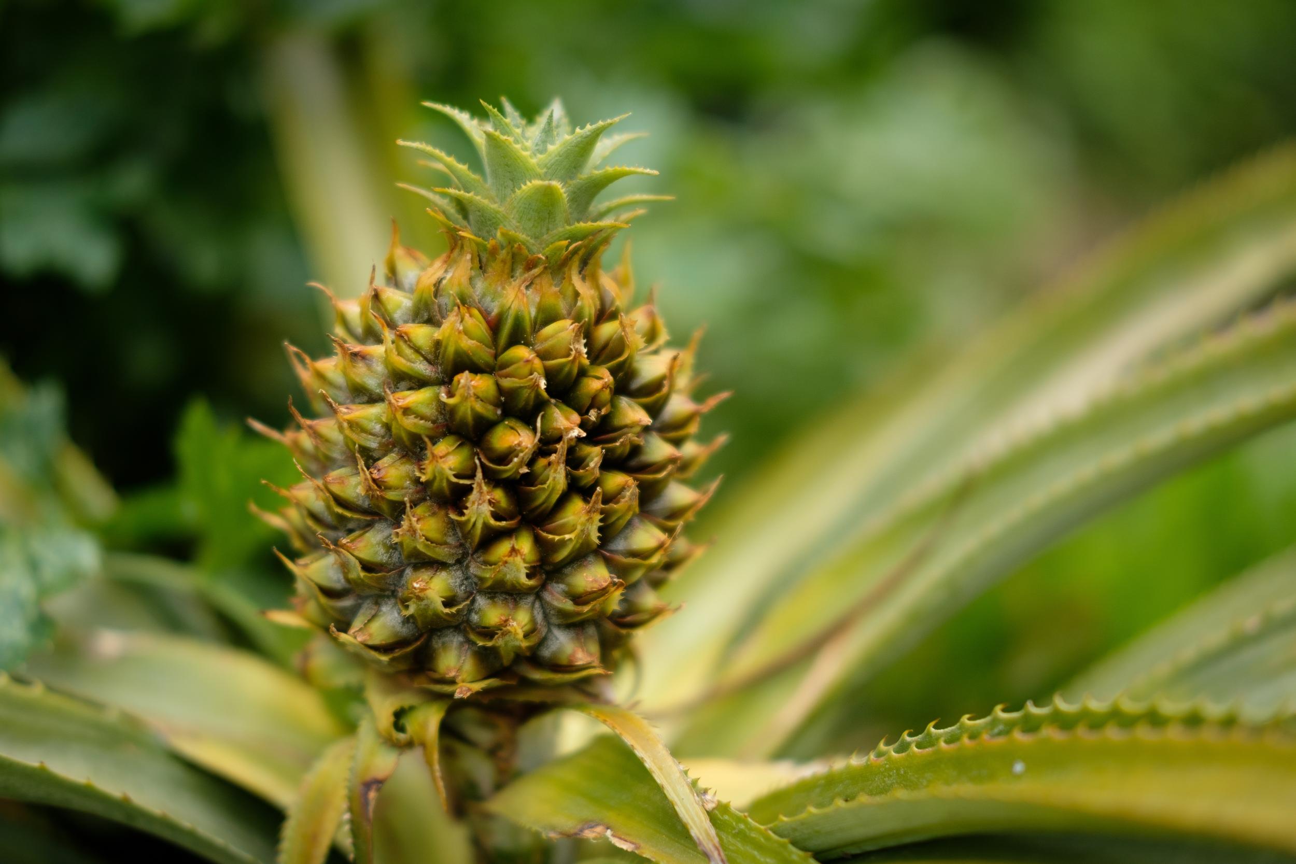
> the young green pineapple at <499, 433> how wide
A: 0.091m
B: 0.052m
A
> Can you measure the pineapple crown at <533, 180> to the young green pineapple at <499, 433>?
A: 0.123m
B: 0.057m
C: 0.262m
D: 0.560m
B
> Give me a length estimate for the pineapple crown at <533, 180>.
A: 0.062m
B: 0.015m
C: 0.030m
D: 0.127m
A
> What does the young green pineapple at <499, 433> measure lengthwise?
A: 0.202m
B: 0.135m
B
> Find the depth of the young green pineapple at <499, 433>.
A: 0.113m
B: 0.293m
C: 0.473m
D: 0.182m
B
